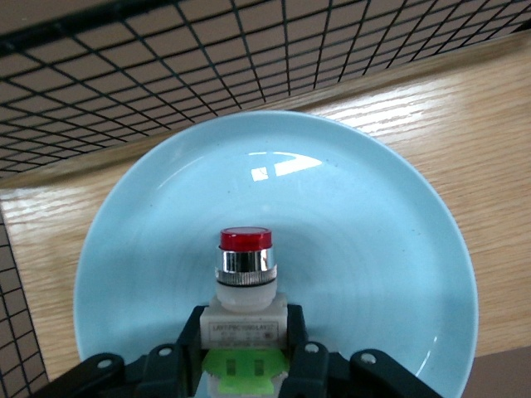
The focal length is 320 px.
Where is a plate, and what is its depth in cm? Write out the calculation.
Pixel: (371, 253)
Edge pixels: (92, 225), (471, 265)
Size in pixels = sqrt((471 - 92)**2 + (265 - 225)**2) = 381 px
Real size ~ 17.0 cm
Depth = focal length * real size / size in pixels = 320 * 17.0 / 381 = 14.3 cm
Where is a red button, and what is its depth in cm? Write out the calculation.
Pixel: (238, 238)
Edge pixels: (221, 239), (271, 239)
Size in pixels = 271 - 221 = 50 px
Real size ~ 2.3 cm
Depth = focal length * real size / size in pixels = 320 * 2.3 / 50 = 14.7 cm
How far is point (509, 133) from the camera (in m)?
0.15
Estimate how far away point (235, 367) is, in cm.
13.6
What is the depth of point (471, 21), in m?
0.13
